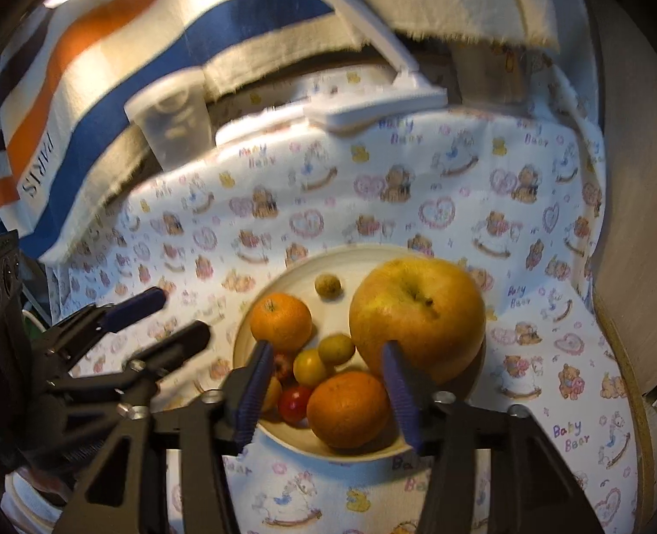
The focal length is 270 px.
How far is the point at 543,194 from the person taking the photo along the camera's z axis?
0.187 m

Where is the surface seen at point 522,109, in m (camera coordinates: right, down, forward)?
(0.184, -0.154, 0.169)

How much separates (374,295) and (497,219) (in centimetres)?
16.4

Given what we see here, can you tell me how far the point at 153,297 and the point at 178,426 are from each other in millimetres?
143

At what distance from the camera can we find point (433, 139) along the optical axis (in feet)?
0.644

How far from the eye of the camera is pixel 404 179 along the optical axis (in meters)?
0.225

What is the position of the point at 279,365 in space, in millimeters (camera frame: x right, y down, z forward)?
(-36, 72, 182)

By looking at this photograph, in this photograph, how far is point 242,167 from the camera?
23.4 cm

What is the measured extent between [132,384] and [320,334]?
0.153 meters

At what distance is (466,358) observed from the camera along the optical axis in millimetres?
122

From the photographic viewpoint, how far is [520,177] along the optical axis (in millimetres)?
190

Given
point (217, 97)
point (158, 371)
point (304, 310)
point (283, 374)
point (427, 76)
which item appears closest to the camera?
point (158, 371)

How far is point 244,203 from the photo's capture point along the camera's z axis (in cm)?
26.1

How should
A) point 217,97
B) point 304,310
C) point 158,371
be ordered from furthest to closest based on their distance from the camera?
1. point 217,97
2. point 304,310
3. point 158,371

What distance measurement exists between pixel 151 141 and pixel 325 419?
0.330 metres

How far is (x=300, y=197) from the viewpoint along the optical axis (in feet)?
0.824

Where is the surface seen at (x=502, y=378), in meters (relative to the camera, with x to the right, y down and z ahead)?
(0.137, 0.086, 0.161)

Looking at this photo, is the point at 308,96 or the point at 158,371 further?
the point at 308,96

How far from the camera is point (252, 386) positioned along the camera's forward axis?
3.17 inches

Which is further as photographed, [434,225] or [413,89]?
[434,225]

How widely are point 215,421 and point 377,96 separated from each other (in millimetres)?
243
